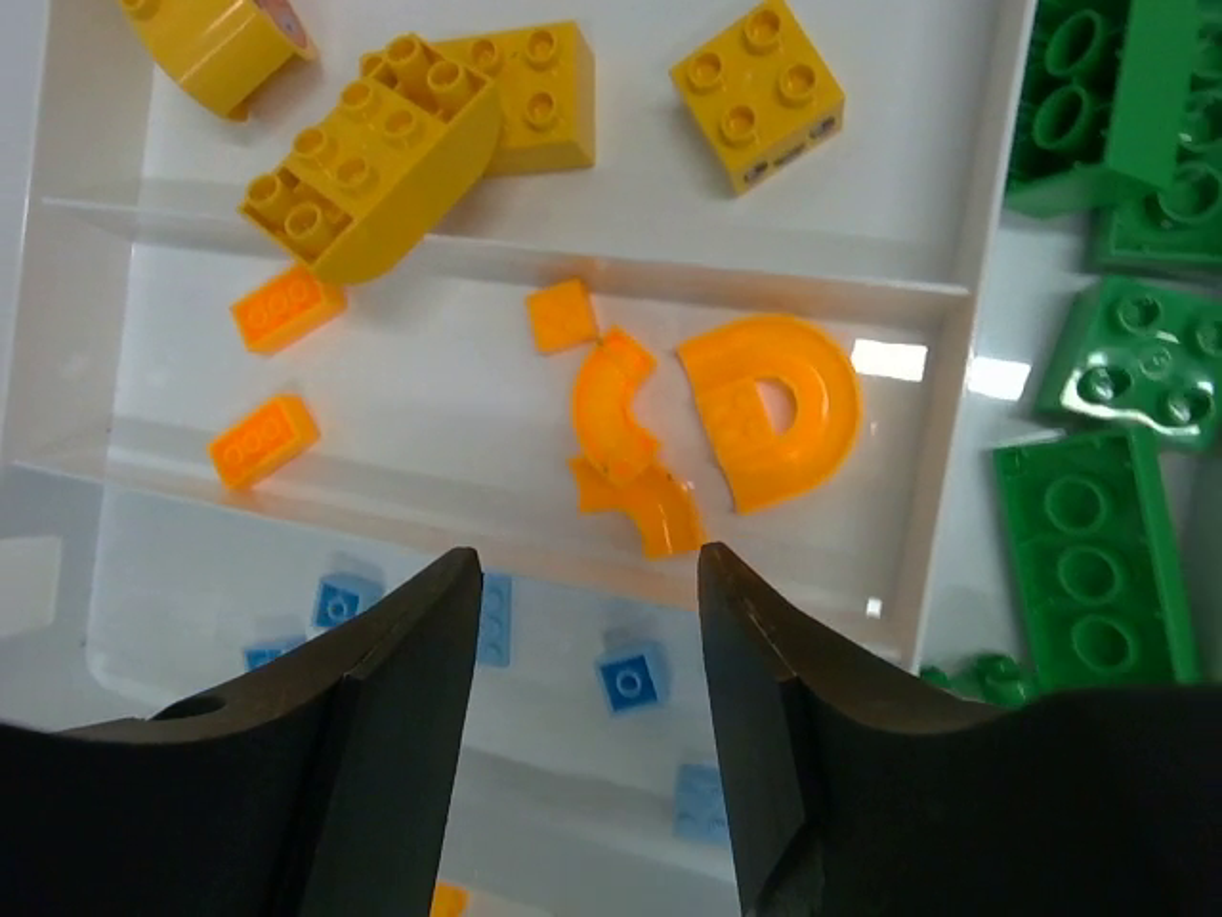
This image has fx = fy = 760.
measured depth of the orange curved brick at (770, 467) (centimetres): 19.1
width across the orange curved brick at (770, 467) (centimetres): 3.9
